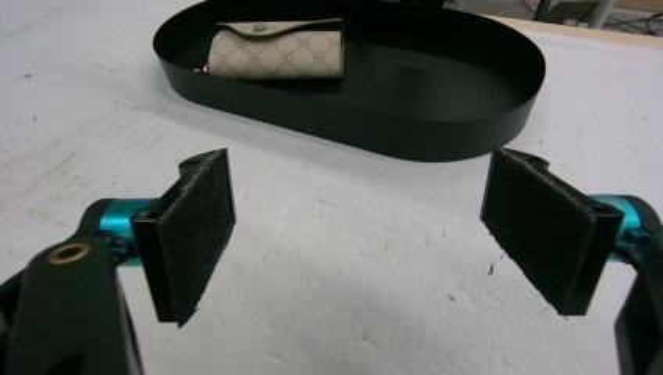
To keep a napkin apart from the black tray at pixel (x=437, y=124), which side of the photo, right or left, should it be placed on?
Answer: left
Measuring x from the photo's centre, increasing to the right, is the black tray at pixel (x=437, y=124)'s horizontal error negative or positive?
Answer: positive
